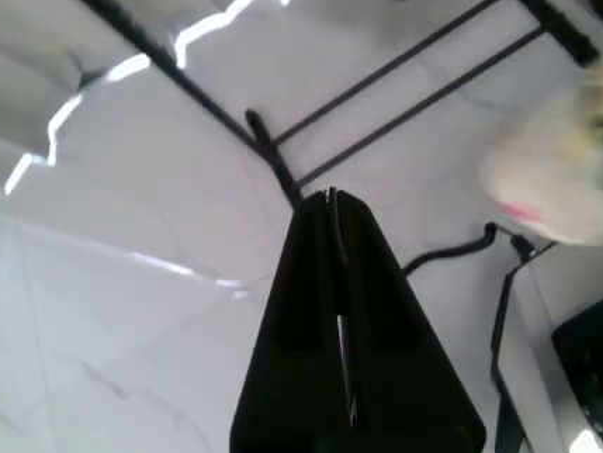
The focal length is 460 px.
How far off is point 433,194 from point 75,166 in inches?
42.97

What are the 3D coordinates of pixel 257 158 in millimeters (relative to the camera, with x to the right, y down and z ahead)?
(-115, -182, 1213)

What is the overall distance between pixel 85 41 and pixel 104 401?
1070 millimetres

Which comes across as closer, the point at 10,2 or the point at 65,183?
the point at 10,2

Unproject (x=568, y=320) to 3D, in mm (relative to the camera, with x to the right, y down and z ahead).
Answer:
(392, 137, 677)

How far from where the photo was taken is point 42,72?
1.38 m

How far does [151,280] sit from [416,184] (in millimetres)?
734

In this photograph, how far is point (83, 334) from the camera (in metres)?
1.25

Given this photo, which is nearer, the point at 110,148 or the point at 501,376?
the point at 501,376

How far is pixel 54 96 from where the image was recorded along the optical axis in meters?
1.46

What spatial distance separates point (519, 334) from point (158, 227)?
0.94 metres

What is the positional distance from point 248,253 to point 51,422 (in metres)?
0.72

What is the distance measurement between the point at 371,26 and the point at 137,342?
3.414 feet

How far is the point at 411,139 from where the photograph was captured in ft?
3.58

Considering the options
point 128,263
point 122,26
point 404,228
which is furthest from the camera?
point 128,263

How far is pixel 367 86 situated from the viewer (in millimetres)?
1159

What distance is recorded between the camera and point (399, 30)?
3.839 ft

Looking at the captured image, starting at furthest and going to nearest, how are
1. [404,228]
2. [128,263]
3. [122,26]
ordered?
[128,263] → [404,228] → [122,26]

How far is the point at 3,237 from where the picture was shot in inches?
56.76

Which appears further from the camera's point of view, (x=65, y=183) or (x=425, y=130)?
(x=65, y=183)

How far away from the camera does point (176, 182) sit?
4.209 feet

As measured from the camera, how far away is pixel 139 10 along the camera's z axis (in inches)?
49.28

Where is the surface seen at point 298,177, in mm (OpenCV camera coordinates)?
(-7, -123, 1163)
